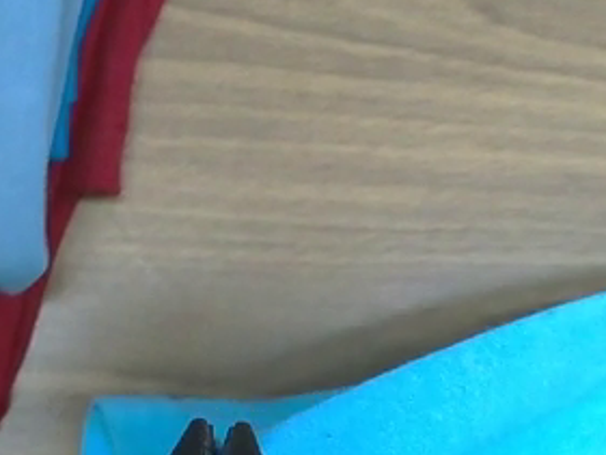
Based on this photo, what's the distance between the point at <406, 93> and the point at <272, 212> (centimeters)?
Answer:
5.3
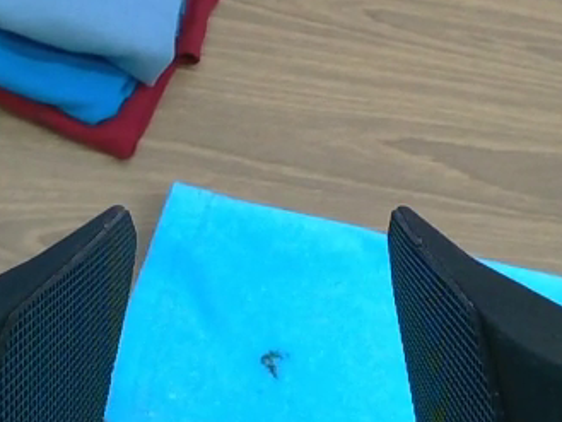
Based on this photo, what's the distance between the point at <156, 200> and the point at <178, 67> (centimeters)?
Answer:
7.9
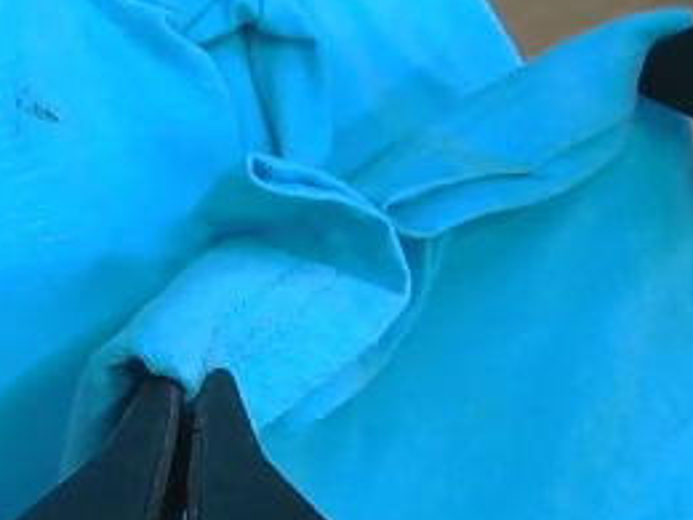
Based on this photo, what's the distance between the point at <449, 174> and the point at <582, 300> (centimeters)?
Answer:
4.9
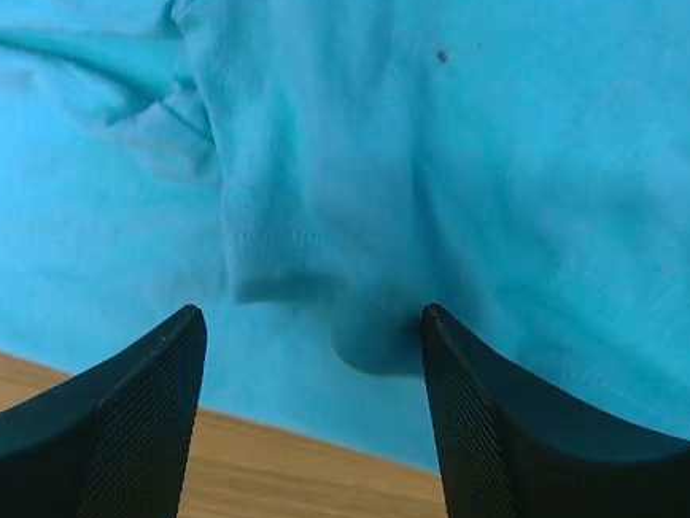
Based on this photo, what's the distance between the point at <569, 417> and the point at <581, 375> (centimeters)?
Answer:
8.9
